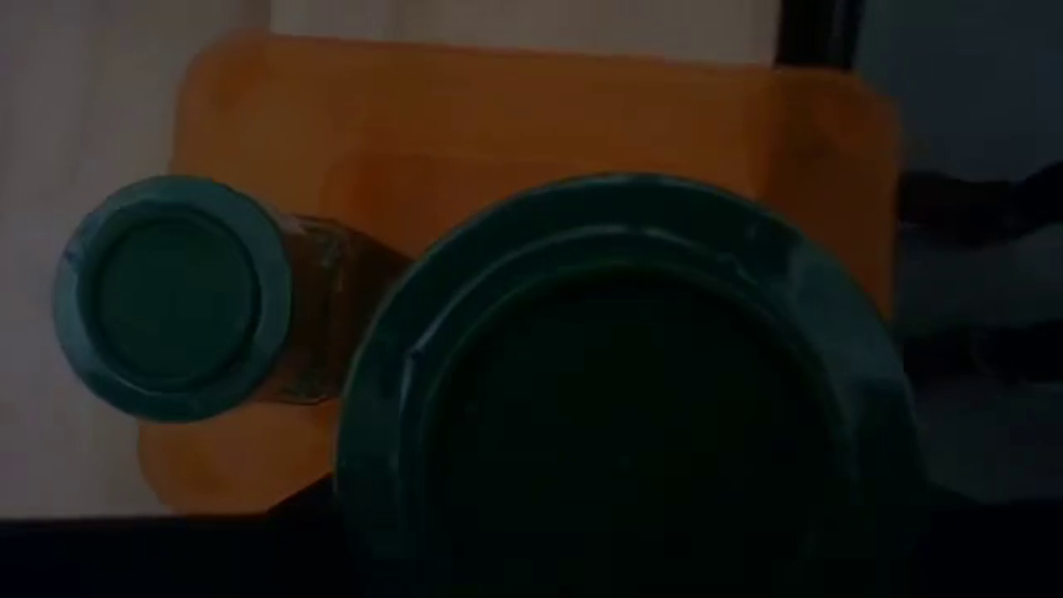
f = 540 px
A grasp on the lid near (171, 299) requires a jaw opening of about 0.042 metres.
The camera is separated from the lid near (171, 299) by 0.097 metres.
